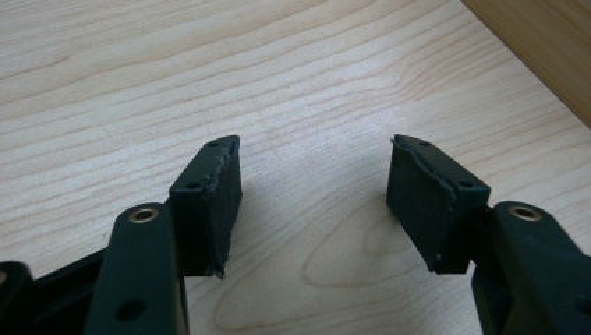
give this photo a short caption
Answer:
open gripper over a wood-grain surface
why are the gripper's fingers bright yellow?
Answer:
they aren't yellow, they're a dark, nearly black color.
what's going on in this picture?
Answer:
a dark two-fingered gripper is held open over a pale wood-grain surface, with nothing between its fingers.
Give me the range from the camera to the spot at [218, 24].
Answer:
Depth: 14.3 centimetres.
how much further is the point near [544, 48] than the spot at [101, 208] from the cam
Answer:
2.1 centimetres more distance.
